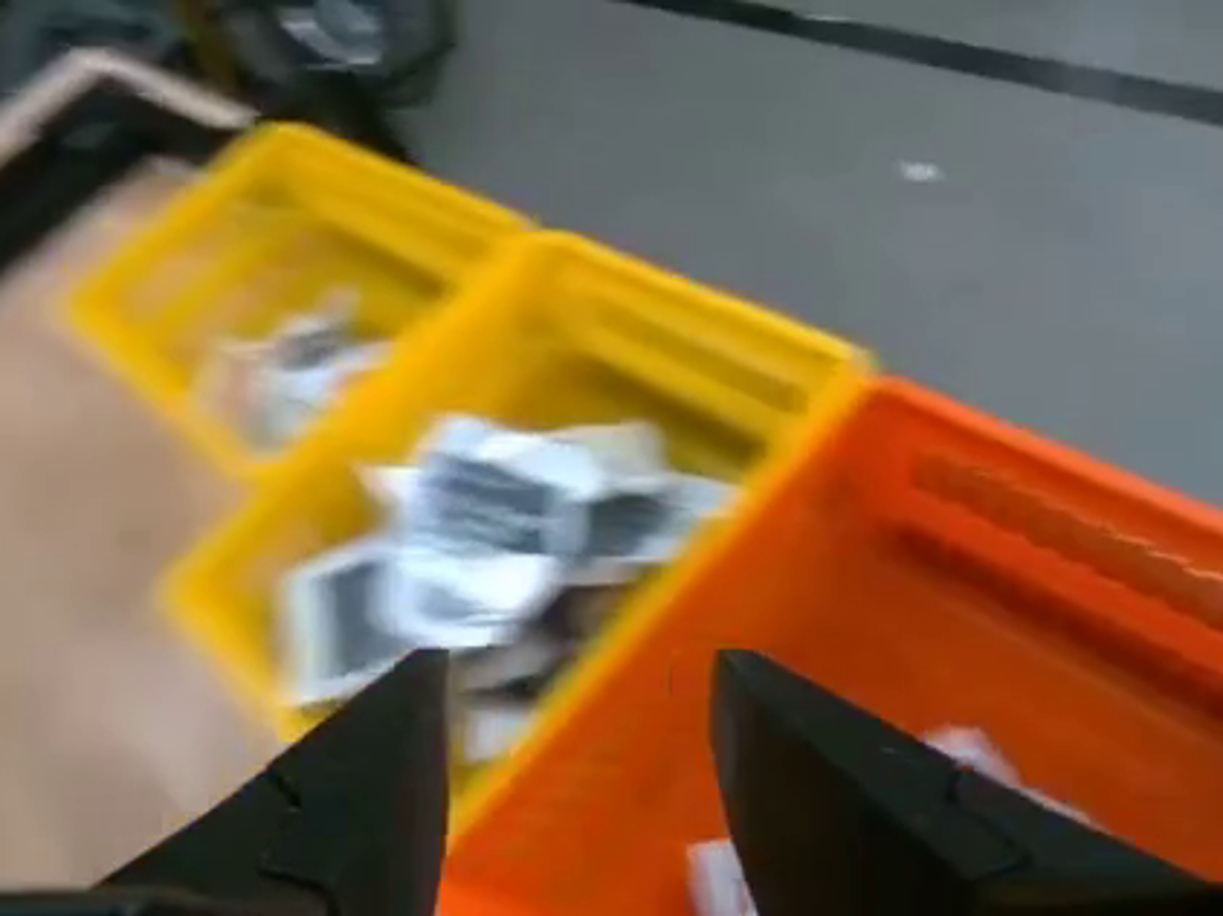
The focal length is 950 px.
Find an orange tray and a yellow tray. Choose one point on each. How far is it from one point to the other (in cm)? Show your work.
Orange tray: at (1004, 592), depth ≈ 21.9 cm
Yellow tray: at (308, 218), depth ≈ 38.2 cm
Offset across the image ≈ 24.0 cm
Depth offset = 38.2 − 21.9 = 16.3 cm
Total distance = √(offset across the image² + depth offset²) = √(24.0² + 16.3²) = 29.0 cm
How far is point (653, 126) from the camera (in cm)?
181.0
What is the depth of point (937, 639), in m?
0.23
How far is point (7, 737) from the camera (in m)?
0.31
